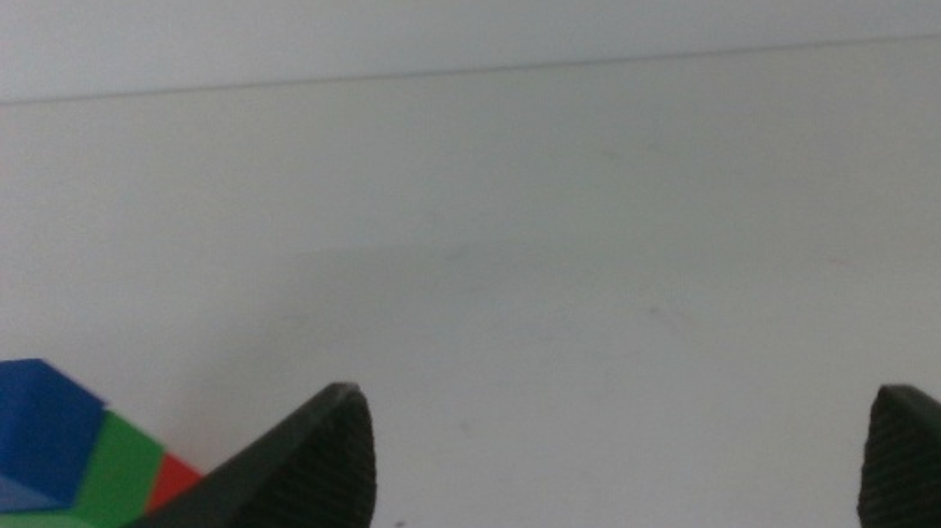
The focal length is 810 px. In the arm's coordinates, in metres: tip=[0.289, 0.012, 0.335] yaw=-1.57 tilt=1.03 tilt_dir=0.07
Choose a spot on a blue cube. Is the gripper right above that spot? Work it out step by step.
Blue cube: at (44, 417)
Where the gripper would land: below the picture
Gap right in the picture ≈ -0.260 m
Gap up in the picture ≈ 0.107 m
Picture right, in the arm's axes = (cos(yaw), sin(yaw)) = (cos(-1.57), sin(-1.57)) = (0.001, -1.000)
Picture up, in the arm's axes = (-sin(yaw), cos(yaw)) = (1.000, 0.001)
Move = gap right * picture right + gap up * picture up = -0.260 * (0.001, -1.000) + 0.107 * (1.000, 0.001) = (0.107, 0.260) m
New position = tip + move = (0.289, 0.012) + (0.107, 0.260) = (0.396, 0.272) m
Length of the move = sqrt(0.107^2 + 0.260^2) = 0.281 m
Lined up (within 0.02 m)? 0.281 >= 0.02, so no
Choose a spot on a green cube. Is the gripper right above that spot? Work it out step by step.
Green cube: at (110, 473)
Where the gripper would land: below the picture
Gap right in the picture ≈ -0.256 m
Gap up in the picture ≈ 0.101 m
Picture right, in the arm's axes = (cos(yaw), sin(yaw)) = (cos(-1.57), sin(-1.57)) = (0.001, -1.000)
Picture up, in the arm's axes = (-sin(yaw), cos(yaw)) = (1.000, 0.001)
Move = gap right * picture right + gap up * picture up = -0.256 * (0.001, -1.000) + 0.101 * (1.000, 0.001) = (0.101, 0.256) m
New position = tip + move = (0.289, 0.012) + (0.101, 0.256) = (0.390, 0.268) m
Length of the move = sqrt(0.101^2 + 0.256^2) = 0.275 m
Lined up (within 0.02 m)? 0.275 >= 0.02, so no
